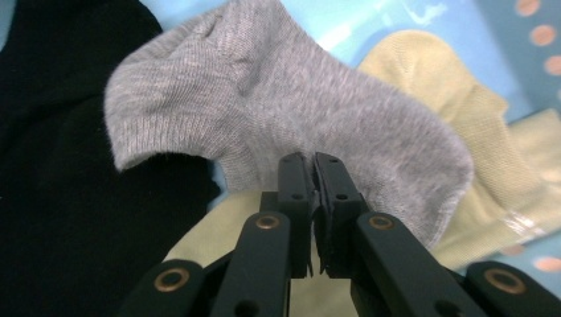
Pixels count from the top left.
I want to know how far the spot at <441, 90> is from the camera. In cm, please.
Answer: 13.5
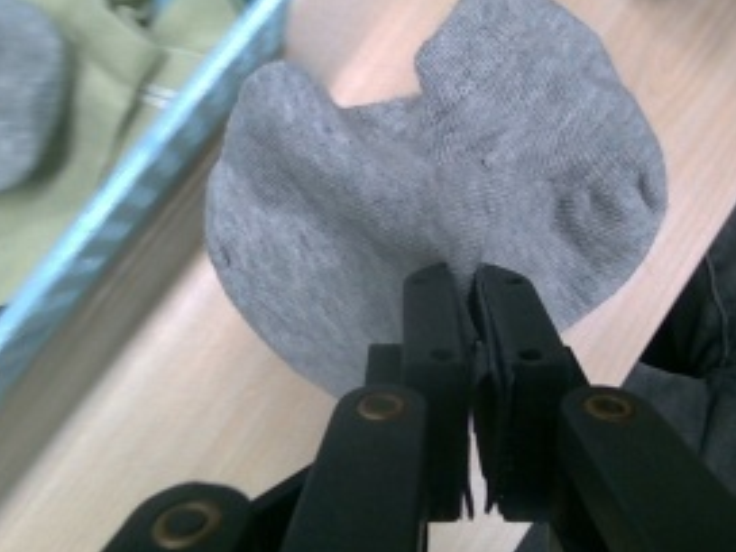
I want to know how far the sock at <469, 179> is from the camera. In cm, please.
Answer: 13.0
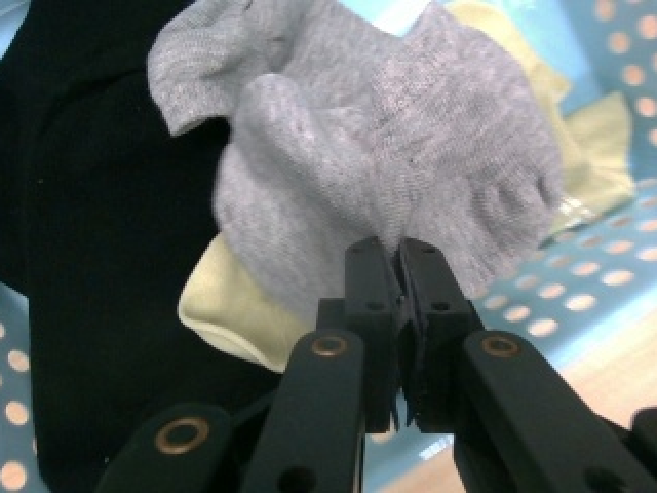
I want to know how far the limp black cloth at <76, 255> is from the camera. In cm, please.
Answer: 17.6
